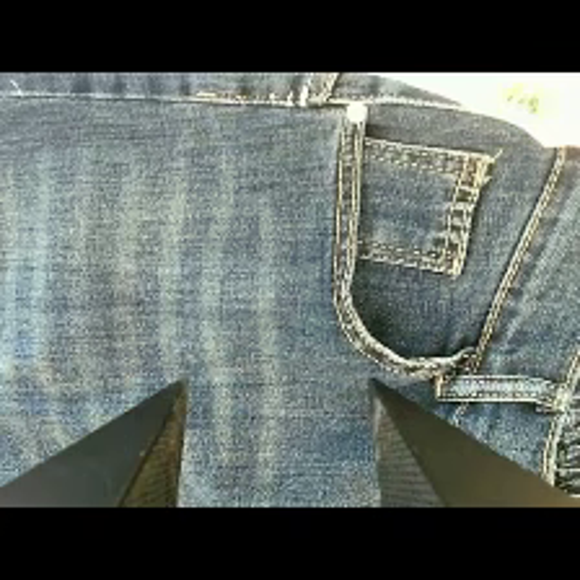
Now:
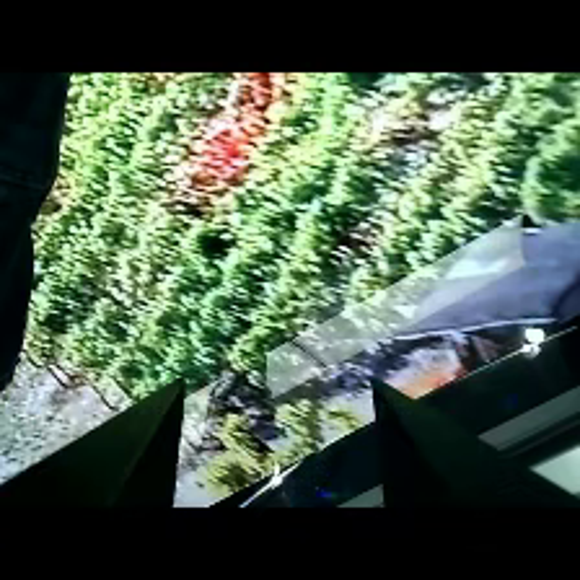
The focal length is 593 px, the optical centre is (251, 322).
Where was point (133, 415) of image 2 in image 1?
on the gripper
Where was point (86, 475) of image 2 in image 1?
on the gripper
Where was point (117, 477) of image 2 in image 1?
on the gripper
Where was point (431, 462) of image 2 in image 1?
on the gripper
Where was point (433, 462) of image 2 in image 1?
on the gripper
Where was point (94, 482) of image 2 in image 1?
on the gripper
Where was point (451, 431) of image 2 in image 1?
on the gripper
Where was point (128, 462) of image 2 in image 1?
on the gripper
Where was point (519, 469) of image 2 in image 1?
on the gripper
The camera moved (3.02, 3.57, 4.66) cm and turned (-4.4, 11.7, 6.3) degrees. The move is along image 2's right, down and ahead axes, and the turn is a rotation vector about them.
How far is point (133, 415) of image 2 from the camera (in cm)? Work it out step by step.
Match in image 1: it moves with the camera, so can't triangulate
Depth by eye ≈ 13.9 cm
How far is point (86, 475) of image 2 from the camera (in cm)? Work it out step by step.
Match in image 1: it moves with the camera, so can't triangulate
Depth by eye ≈ 11.0 cm
